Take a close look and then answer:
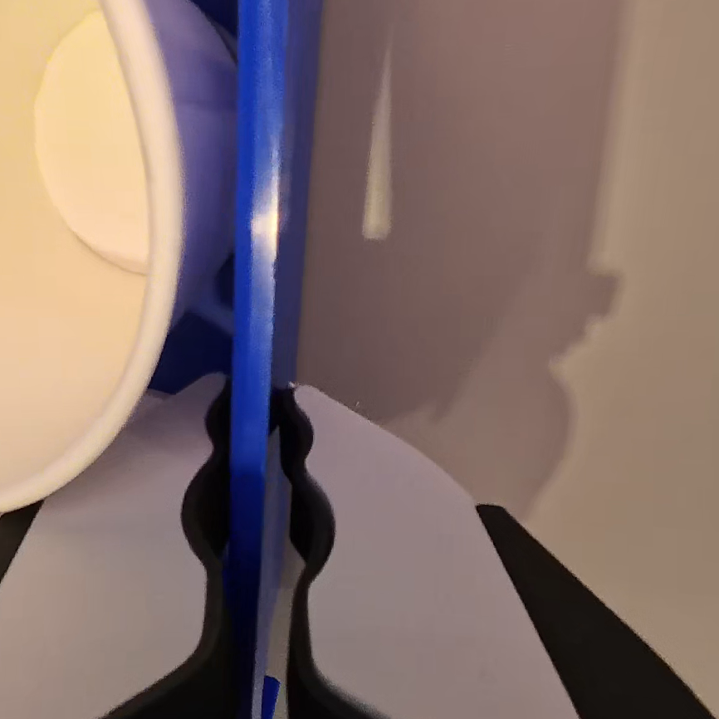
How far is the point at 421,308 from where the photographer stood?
0.605 feet

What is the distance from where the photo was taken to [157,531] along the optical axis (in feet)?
0.27

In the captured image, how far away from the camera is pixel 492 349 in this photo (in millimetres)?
186

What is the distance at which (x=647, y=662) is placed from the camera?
0.07 m

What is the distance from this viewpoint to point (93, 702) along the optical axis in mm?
59

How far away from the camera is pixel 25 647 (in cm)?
6.4

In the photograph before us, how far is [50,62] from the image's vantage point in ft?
0.41

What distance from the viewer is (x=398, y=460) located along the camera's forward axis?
0.10 m

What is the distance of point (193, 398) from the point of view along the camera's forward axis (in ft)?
0.37
